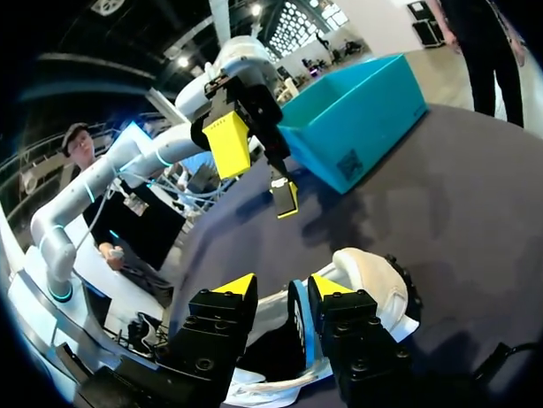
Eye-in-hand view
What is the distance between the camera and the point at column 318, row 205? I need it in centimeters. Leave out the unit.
34.8
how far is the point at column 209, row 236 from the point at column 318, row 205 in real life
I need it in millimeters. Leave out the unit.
470
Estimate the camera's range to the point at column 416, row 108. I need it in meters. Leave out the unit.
0.262
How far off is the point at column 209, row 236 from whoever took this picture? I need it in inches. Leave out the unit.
26.2
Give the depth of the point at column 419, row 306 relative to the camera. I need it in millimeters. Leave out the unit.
123
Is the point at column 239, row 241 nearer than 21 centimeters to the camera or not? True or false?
false
